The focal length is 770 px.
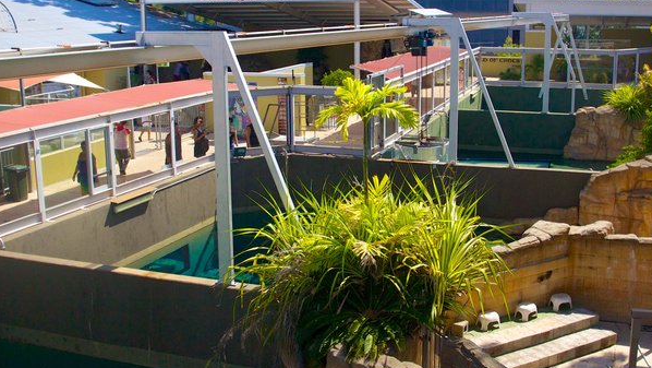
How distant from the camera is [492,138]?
23124 millimetres

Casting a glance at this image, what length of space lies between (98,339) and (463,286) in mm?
5430

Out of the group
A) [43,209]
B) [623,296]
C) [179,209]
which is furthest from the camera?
[179,209]

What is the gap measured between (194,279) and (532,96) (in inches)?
794

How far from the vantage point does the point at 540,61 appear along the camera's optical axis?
3142 cm

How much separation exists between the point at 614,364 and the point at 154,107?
10.4 m

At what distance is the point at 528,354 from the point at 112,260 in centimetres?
806

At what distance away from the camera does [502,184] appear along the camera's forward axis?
14.2m

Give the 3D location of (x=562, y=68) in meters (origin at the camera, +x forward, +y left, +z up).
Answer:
(30.08, -9.33, 4.57)

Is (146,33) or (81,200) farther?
(81,200)

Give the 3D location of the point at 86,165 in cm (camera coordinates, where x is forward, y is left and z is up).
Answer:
(1409, 433, 34)

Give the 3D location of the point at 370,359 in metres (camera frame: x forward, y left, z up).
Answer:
(6.96, -0.40, -1.57)

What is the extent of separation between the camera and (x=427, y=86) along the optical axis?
85.6ft

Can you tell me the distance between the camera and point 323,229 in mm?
7961

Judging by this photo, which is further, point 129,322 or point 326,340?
point 129,322

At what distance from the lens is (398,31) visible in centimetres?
1757

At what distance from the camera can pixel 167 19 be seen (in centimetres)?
3064

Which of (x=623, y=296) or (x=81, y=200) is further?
(x=81, y=200)

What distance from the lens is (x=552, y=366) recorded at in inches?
368

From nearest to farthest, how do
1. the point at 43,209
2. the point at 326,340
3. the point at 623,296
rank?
the point at 326,340 → the point at 623,296 → the point at 43,209

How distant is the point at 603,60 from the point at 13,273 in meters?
25.6

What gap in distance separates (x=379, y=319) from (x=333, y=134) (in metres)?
10.5

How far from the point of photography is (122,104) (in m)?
16.1
